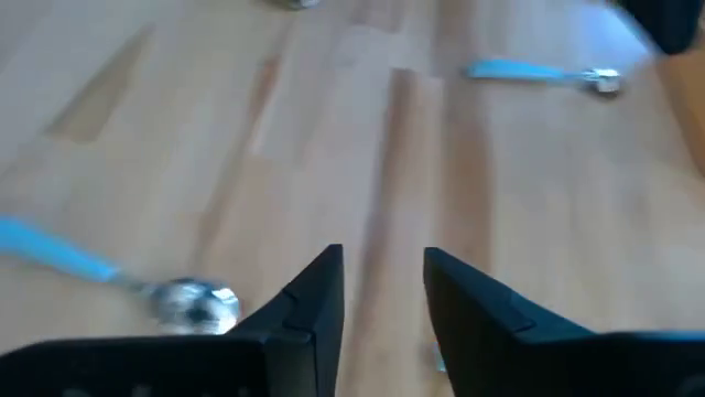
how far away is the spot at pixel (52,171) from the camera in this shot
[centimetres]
About 21.4 centimetres
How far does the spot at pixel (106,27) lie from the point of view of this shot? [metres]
About 0.267 metres
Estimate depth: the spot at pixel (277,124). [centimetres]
About 25.5 centimetres
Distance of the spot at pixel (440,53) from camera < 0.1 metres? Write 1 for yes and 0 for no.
0
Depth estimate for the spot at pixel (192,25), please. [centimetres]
About 28.1 centimetres
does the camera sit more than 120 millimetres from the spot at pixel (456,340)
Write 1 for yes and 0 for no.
0
